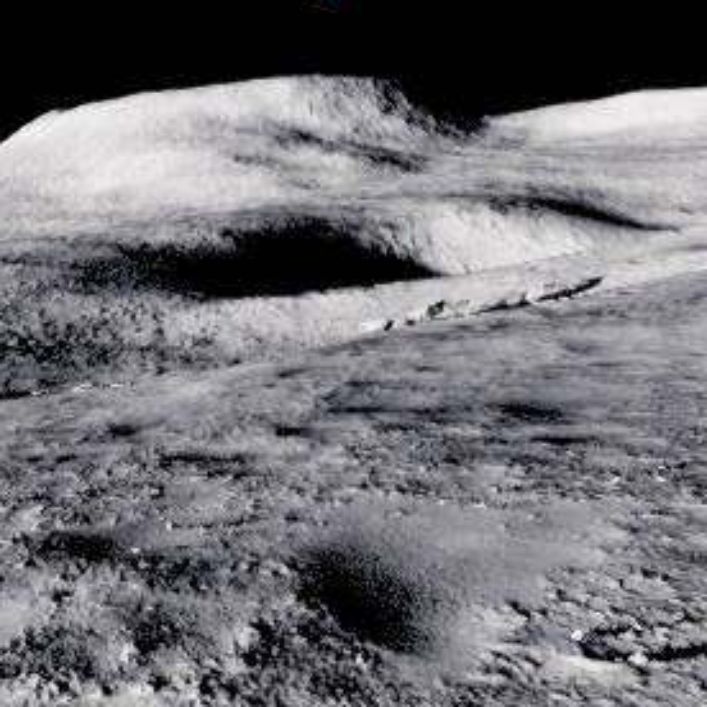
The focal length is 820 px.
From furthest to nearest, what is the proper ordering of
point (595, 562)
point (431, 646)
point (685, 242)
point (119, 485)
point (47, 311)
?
point (47, 311), point (685, 242), point (119, 485), point (595, 562), point (431, 646)

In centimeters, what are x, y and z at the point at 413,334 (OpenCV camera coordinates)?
(109, -27, 1620)

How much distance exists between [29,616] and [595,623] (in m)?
2.17

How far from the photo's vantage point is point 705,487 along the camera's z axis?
3981 millimetres

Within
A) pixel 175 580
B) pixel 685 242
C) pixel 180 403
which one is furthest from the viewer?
pixel 685 242

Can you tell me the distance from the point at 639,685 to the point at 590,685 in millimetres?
121

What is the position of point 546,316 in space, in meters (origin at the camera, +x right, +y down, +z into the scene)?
(3.53, -0.59, 15.86)

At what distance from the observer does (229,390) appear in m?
10.9

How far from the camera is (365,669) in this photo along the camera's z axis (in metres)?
2.42

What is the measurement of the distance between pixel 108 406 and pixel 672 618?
9724 mm

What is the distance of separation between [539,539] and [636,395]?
4024 mm

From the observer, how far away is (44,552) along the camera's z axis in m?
4.04

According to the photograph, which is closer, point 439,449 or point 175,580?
point 175,580

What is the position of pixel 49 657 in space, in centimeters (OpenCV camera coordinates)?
(-109, 109, 274)

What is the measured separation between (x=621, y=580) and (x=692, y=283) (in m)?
15.3

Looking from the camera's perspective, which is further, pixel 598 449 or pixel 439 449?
pixel 439 449

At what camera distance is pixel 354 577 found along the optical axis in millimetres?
3184

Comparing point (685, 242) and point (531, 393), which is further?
point (685, 242)

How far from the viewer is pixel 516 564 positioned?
3.14 meters

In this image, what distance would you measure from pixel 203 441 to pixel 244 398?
3044 mm

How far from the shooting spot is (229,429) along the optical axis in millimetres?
7495

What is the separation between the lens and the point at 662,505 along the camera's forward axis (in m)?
3.74

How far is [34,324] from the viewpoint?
208 ft
